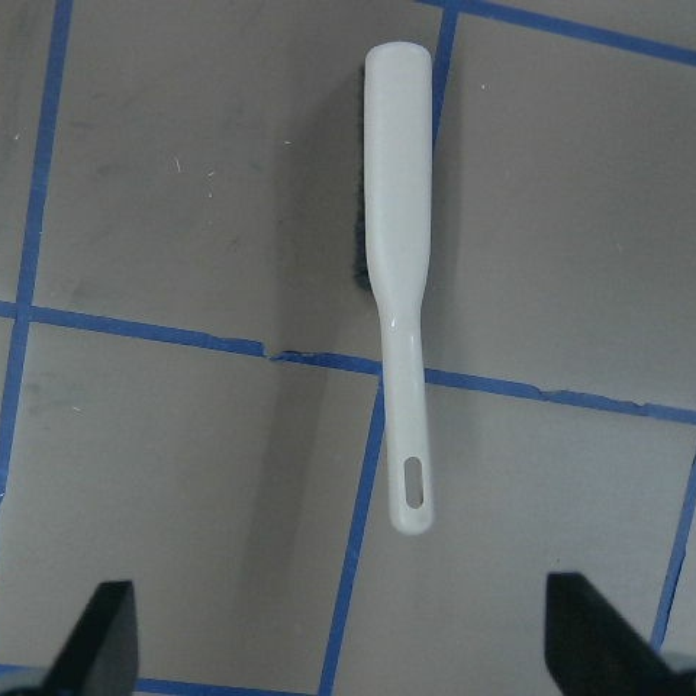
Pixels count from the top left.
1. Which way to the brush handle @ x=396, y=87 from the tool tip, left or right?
Pretty sure it's right.
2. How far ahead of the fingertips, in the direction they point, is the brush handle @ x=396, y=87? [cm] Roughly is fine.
Around 24 cm forward.
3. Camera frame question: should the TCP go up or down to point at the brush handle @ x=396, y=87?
Up in the wrist-cam view.
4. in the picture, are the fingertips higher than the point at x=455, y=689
Yes.
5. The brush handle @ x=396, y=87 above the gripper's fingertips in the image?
Yes.
